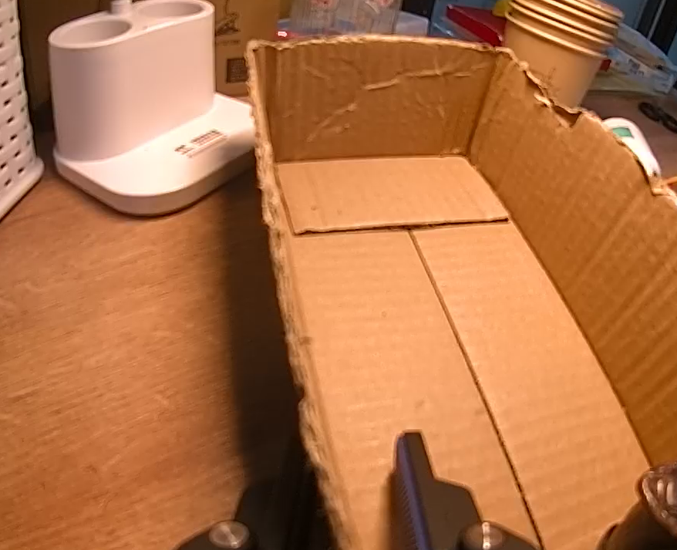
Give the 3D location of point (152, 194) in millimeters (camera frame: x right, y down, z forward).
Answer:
(-77, -35, 184)

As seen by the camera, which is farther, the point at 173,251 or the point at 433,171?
the point at 433,171

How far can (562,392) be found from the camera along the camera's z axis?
150 millimetres

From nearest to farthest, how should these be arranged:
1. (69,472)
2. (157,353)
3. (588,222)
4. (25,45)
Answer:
(69,472) < (157,353) < (588,222) < (25,45)

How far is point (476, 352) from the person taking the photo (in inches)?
6.24

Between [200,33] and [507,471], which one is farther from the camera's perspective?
[200,33]

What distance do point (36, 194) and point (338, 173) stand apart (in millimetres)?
149

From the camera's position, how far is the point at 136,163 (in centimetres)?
19.8

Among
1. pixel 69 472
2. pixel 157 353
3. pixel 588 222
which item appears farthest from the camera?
pixel 588 222

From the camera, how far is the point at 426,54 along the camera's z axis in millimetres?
203

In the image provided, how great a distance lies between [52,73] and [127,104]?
0.041m

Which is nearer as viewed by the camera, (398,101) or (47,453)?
(47,453)

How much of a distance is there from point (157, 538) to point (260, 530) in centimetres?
4.9

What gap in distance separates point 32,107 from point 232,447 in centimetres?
23.5

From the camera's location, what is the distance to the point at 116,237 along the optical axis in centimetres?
18.0

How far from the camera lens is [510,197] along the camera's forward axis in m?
0.213

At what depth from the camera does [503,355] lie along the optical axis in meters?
0.159

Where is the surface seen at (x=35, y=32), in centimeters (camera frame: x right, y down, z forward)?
(-16.7, -14.0, 19.8)

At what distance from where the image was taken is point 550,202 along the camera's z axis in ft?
0.614

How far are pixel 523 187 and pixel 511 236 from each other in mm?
24

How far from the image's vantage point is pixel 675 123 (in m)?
0.428

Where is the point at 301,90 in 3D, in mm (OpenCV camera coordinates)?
(-17, -84, 203)

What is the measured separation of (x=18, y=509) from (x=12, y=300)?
3.28 inches
